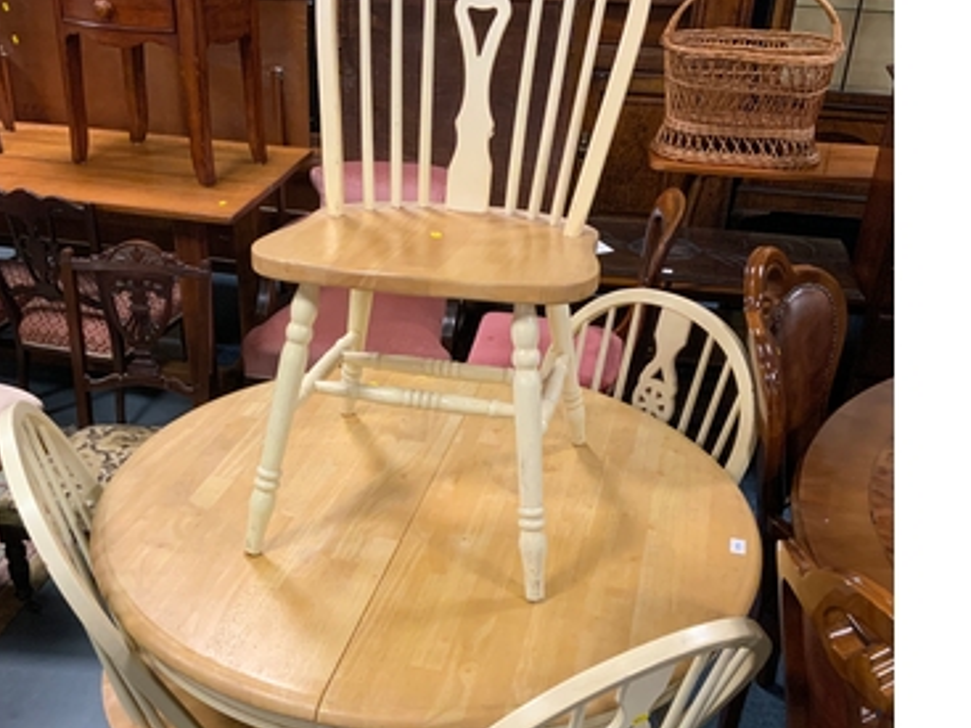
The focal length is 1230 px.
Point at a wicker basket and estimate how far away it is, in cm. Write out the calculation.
Position in the image: (747, 88)
Endpoints: (654, 152), (840, 25)
Size in pixels = √((840 - 654)² + (152 - 25)²) = 225 px
Real size ≈ 44.0 cm
Distance = focal length · real size / size in pixels = 1230 · 44.0 / 225 = 240.5 cm
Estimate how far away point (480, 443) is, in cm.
181.5
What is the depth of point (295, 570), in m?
1.531
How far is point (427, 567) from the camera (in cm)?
154.2
